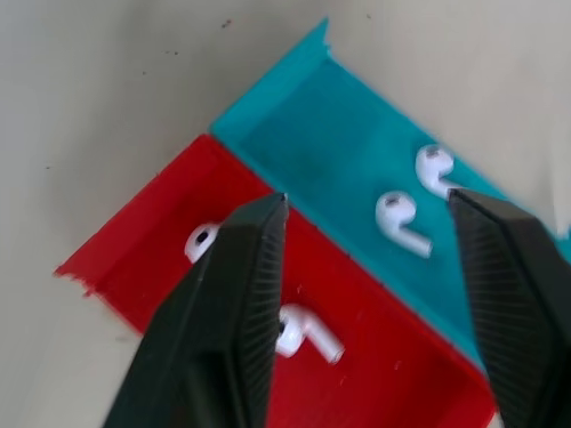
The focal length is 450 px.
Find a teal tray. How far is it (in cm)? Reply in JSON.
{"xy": [311, 129], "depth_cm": 21.3}
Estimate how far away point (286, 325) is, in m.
0.17
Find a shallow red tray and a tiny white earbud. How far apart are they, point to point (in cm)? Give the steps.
Shallow red tray: at (400, 386), depth ~ 17.8 cm
Tiny white earbud: at (394, 206), depth ~ 19.5 cm
Gap across the image ~ 7.0 cm
Depth gap = 19.5 - 17.8 = 1.7 cm
Distance = sqrt(gap across the image**2 + depth gap**2) = sqrt(7.0**2 + 1.7**2) = 7.2 cm
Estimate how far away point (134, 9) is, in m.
0.23
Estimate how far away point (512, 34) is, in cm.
24.6
